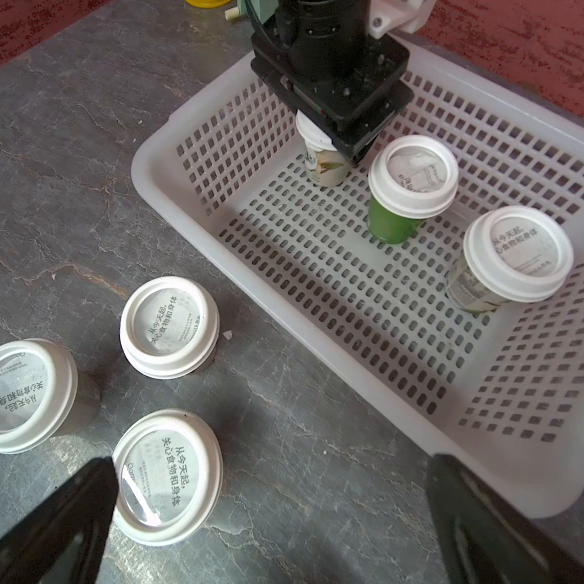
The approach-axis offset between the TCP and the pale cup at (518, 254) is 18.0 centimeters.
In its own frame, the gripper should go toward the yogurt cup at (324, 168) by 5.5 centimeters right and 3.7 centimeters up.
Relative to the jaws and in their own frame, the green cup at (411, 176) is 12.2 centimeters right, 4.0 centimeters up and 23.3 centimeters forward.
